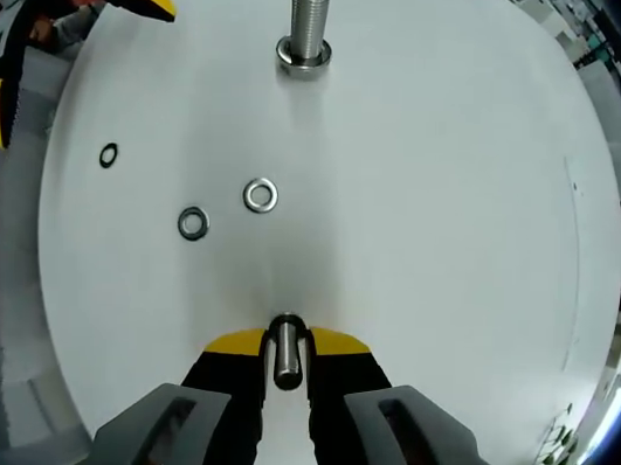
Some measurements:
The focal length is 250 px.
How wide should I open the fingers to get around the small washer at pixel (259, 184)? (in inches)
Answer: 0.7 in
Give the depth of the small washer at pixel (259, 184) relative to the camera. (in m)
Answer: 0.137 m
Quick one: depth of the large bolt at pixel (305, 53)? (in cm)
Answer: 12.5 cm
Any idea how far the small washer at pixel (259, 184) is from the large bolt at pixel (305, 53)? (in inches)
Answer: 3.4 in
